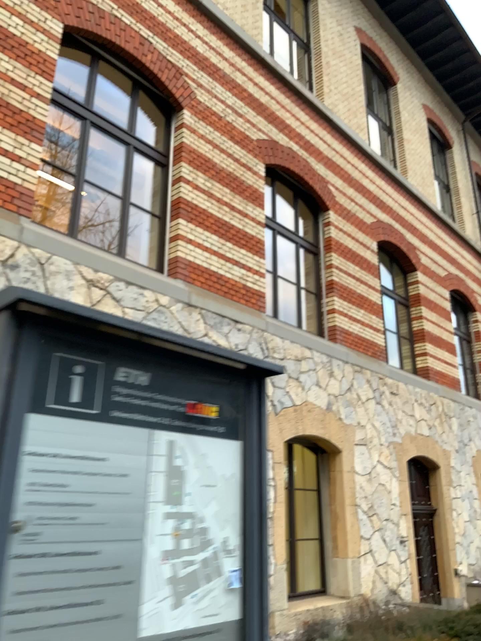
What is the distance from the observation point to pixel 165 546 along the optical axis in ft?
5.44

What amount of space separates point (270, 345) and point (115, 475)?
0.89 m

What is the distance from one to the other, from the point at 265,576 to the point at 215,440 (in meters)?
0.50

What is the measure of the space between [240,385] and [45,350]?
32.2 inches

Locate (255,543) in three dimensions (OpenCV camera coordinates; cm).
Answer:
(6, 81, 190)

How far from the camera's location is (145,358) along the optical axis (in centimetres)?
178

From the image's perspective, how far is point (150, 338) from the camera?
174cm

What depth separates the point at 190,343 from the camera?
1.83 metres

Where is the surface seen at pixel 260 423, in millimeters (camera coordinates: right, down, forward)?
(81, 421, 2066)

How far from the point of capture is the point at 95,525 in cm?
150

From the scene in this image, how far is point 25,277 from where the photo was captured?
15.0 feet

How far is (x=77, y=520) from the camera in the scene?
4.81ft

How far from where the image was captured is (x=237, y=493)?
1944mm

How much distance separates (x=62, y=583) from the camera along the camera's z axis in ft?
4.57

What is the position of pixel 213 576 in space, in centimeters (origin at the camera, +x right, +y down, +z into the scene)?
(-9, 86, 177)
